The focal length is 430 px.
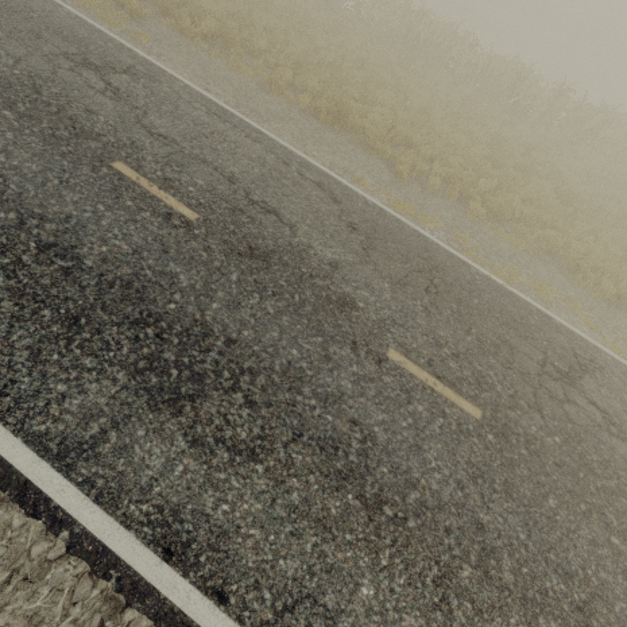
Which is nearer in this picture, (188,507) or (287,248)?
(188,507)

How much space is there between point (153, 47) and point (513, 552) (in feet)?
39.8

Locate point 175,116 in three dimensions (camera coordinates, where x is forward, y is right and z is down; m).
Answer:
(8.05, -2.70, -3.87)

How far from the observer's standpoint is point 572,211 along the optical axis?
11.9 meters

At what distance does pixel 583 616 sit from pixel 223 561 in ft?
12.7

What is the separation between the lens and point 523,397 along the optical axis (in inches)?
264

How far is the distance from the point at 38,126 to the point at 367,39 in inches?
578

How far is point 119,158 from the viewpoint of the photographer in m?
6.65

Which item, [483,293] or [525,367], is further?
[483,293]

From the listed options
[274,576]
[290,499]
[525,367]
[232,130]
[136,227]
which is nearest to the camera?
[274,576]

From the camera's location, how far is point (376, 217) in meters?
8.48

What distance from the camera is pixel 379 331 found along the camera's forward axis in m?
6.42

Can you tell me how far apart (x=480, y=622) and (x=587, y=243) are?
10.8 meters

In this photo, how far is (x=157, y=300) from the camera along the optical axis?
5350mm

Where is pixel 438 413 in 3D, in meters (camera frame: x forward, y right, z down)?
(5.89, 1.65, 1.28)

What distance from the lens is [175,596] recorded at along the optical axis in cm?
384

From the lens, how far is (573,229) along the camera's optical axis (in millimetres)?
11797

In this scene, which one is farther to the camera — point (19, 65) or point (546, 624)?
point (19, 65)

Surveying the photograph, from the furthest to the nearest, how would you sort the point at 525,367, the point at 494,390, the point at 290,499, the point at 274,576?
the point at 525,367 → the point at 494,390 → the point at 290,499 → the point at 274,576

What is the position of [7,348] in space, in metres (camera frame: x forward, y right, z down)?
(4.42, -3.13, 0.34)

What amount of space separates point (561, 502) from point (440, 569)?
2.11m

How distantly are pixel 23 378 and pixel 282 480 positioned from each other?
2788 millimetres

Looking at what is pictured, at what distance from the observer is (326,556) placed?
440cm
